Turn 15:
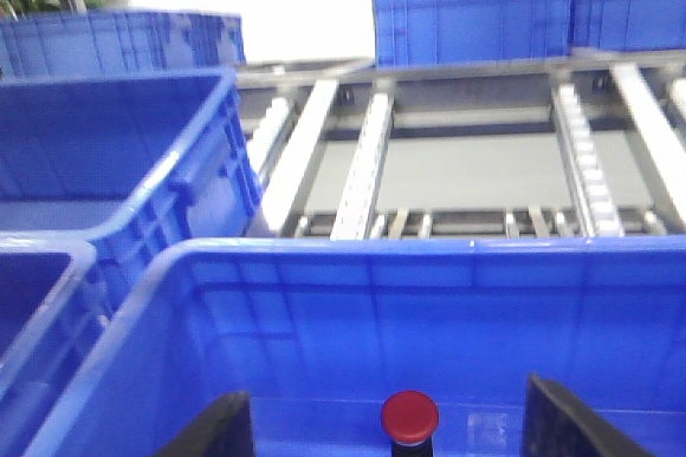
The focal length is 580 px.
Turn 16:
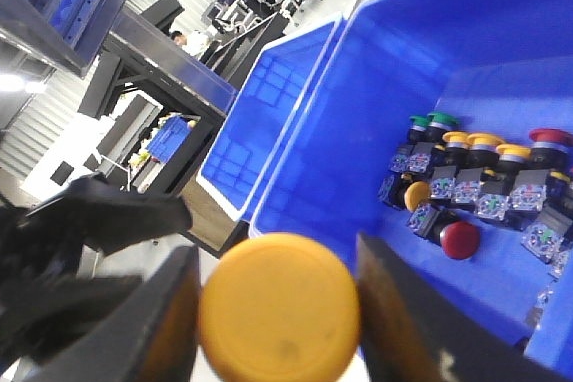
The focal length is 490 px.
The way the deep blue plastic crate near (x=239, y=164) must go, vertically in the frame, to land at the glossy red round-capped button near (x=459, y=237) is down.
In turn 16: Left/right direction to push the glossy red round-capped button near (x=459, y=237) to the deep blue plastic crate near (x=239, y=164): left.
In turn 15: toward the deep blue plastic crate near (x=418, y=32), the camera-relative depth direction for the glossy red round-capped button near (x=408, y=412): farther
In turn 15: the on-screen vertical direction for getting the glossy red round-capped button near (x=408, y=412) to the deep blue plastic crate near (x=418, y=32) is up
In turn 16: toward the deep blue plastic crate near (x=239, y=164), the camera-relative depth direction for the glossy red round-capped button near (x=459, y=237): farther
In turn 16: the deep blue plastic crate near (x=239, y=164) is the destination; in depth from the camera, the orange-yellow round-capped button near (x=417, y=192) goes farther
